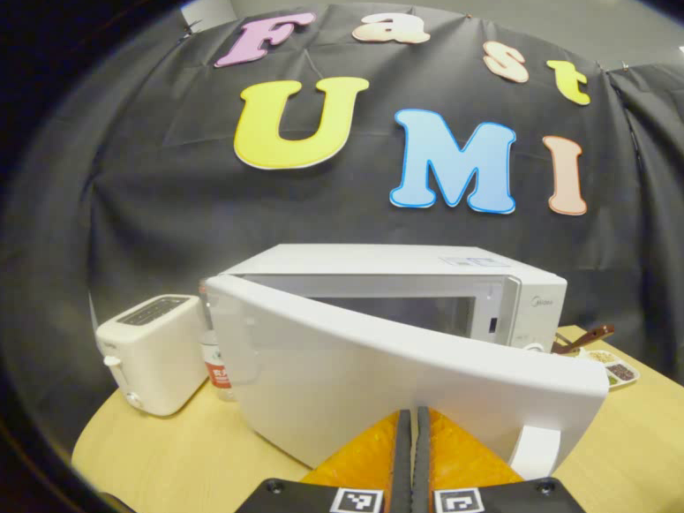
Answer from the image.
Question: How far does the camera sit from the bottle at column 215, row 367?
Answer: 43 cm

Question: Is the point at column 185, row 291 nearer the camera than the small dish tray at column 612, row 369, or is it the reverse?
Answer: the small dish tray at column 612, row 369

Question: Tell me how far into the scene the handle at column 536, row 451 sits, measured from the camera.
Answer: 7 cm

